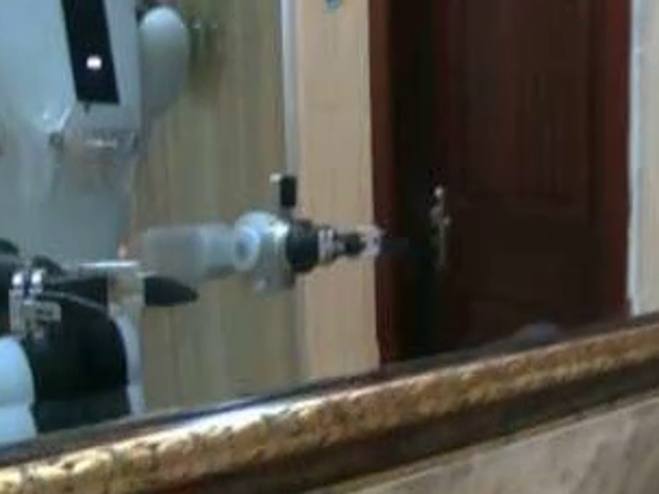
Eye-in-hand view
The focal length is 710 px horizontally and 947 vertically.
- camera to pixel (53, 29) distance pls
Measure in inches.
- 36.6 in.
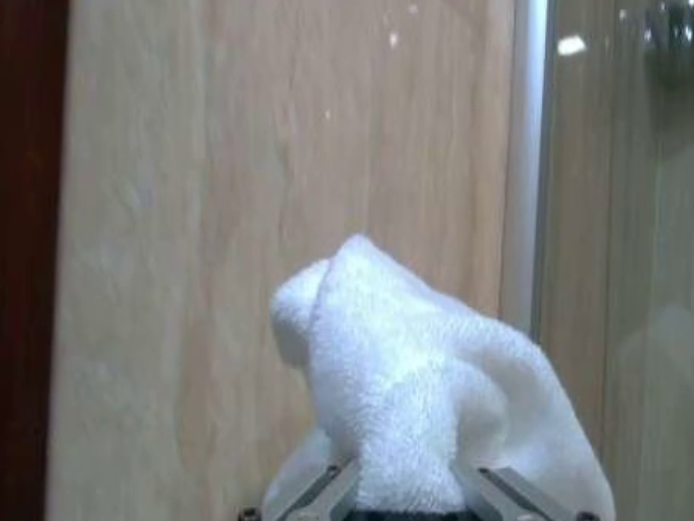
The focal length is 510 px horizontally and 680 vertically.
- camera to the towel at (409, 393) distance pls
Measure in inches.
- 6.3 in.
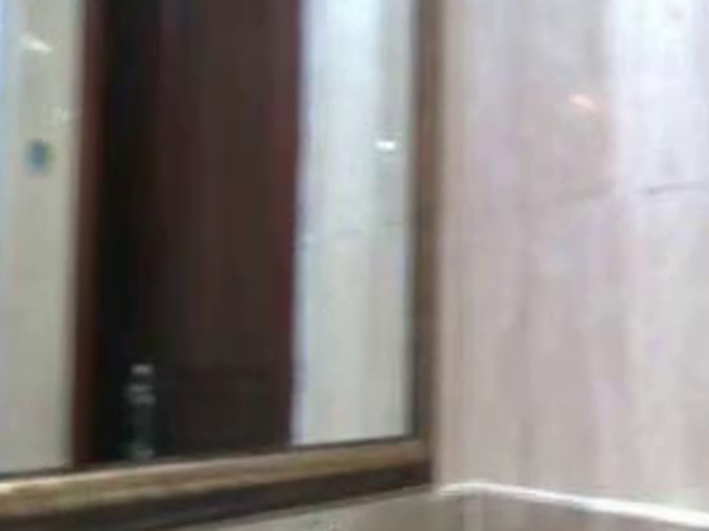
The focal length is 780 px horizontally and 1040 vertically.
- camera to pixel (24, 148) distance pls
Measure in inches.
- 74.9 in.
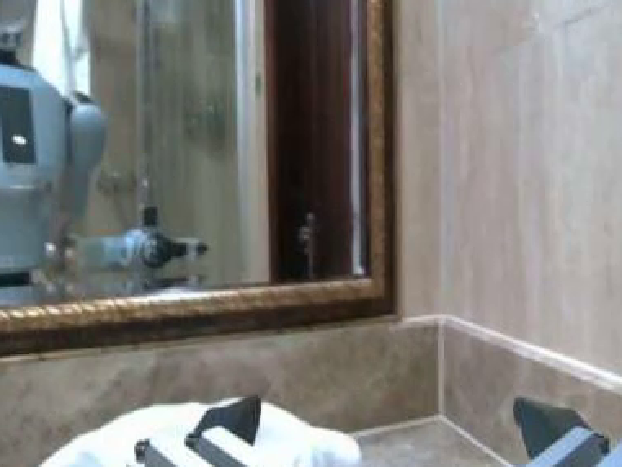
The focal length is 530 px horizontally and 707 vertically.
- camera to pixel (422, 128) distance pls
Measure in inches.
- 31.0 in.
